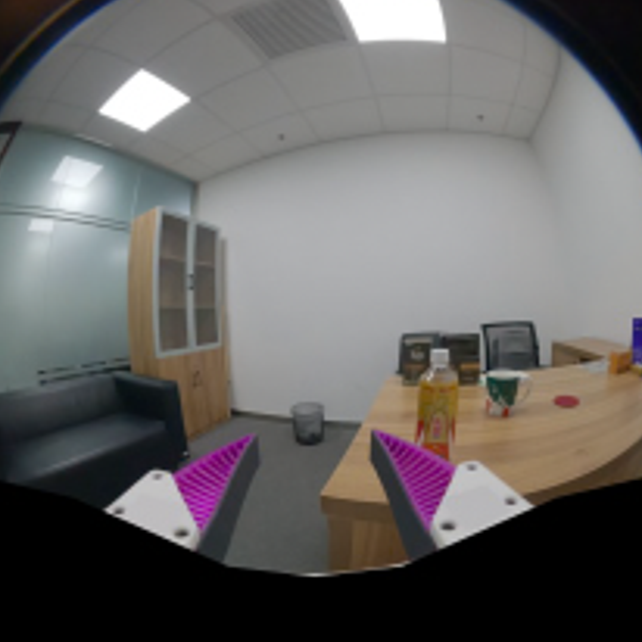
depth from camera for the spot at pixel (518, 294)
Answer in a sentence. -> It's 5.6 ft away.
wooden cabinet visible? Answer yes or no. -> yes
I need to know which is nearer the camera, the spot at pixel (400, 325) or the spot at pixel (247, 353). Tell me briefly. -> Looks like the spot at pixel (400, 325).
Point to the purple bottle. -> I don't see a purple bottle.
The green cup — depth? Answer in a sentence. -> I'd estimate 1.6 ft.
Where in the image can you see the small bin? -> (306, 422)
